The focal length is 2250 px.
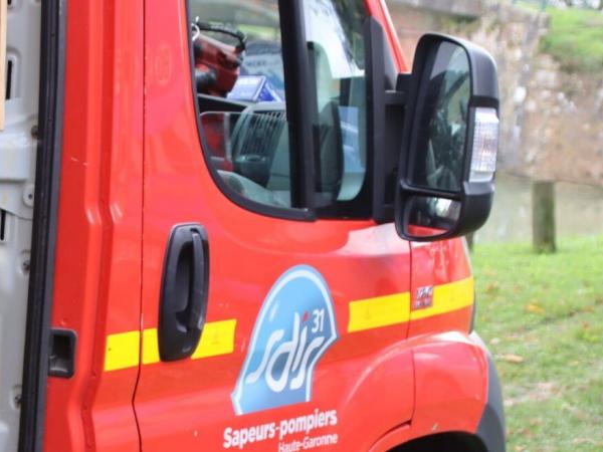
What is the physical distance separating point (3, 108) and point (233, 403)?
1.10 meters

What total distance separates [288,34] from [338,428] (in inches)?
36.4

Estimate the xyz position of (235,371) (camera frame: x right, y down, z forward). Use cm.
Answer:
(-14, 30, 469)

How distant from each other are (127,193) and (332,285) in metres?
1.06

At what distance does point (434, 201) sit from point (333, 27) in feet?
1.61

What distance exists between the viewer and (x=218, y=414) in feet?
15.2

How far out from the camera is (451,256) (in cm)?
610

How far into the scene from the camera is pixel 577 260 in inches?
864

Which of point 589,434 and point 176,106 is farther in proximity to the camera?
point 589,434

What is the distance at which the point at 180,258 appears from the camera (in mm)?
4368

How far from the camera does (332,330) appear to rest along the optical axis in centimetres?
517

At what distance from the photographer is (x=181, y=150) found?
4.40 m

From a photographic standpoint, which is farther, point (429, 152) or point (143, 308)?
point (429, 152)

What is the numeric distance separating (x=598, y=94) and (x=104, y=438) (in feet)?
142

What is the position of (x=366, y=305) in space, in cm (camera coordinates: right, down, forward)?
(16, 19, 538)

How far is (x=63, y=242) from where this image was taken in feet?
13.4

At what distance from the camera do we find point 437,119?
5243 millimetres

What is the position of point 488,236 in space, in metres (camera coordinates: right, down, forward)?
(2.82, 0.16, 33.82)

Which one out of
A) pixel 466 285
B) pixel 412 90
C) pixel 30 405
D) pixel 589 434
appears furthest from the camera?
pixel 589 434

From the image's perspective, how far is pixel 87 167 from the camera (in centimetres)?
408

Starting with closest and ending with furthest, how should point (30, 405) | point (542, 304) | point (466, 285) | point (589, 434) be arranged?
point (30, 405) < point (466, 285) < point (589, 434) < point (542, 304)

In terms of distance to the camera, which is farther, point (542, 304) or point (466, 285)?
point (542, 304)

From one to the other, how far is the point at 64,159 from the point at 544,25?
141ft
